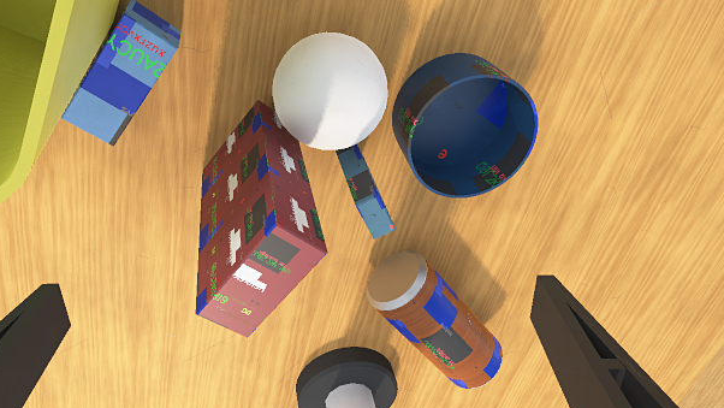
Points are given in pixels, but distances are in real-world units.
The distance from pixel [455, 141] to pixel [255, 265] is 199 millimeters.
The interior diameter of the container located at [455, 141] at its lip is 80 millimeters.
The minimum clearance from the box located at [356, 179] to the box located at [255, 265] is 24 millimeters.
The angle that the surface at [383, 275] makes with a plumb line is 0 degrees.
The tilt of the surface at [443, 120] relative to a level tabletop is 0 degrees.
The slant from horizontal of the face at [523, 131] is 89 degrees.
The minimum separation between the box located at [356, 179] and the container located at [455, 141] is 24 millimeters.
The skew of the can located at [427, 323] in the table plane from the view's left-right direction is 55 degrees.
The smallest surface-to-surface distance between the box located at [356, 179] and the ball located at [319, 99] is 6 millimeters.
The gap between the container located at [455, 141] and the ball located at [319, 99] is 19 millimeters.
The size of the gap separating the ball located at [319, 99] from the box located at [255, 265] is 5 millimeters.
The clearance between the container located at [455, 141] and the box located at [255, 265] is 65 millimeters.
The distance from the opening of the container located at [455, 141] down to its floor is 39 millimeters.
